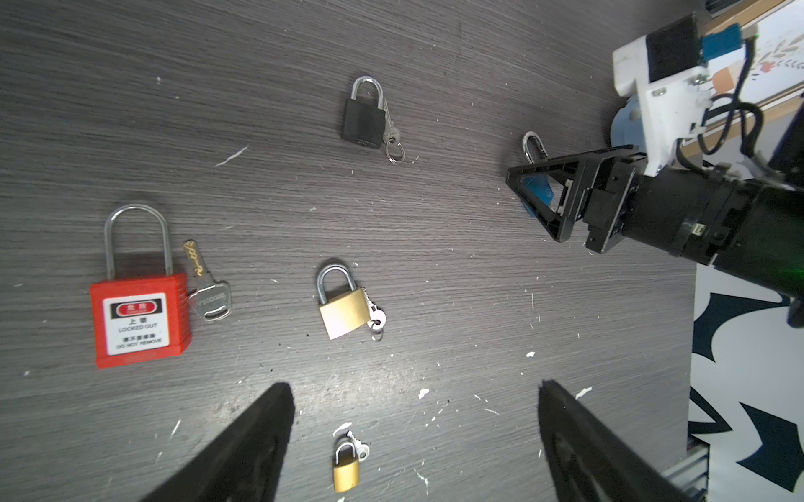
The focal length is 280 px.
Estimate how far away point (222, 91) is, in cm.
19.2
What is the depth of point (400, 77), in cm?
24.6
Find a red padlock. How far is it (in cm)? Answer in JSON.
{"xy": [140, 309], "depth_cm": 16.2}
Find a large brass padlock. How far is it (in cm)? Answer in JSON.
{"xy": [344, 311], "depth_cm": 22.1}
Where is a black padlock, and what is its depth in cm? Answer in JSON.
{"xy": [364, 117], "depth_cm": 22.2}
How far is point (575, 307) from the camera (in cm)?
35.0
